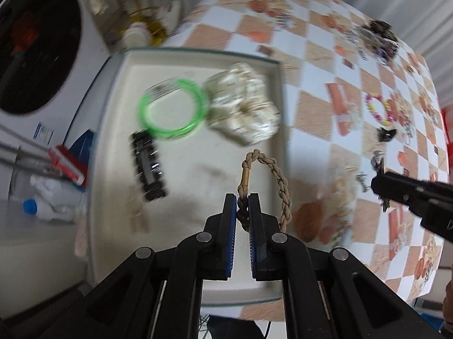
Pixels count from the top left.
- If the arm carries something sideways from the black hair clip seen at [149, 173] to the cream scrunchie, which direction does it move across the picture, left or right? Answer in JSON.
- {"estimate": "right"}
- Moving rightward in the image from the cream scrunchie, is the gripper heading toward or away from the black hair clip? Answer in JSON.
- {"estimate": "away from"}
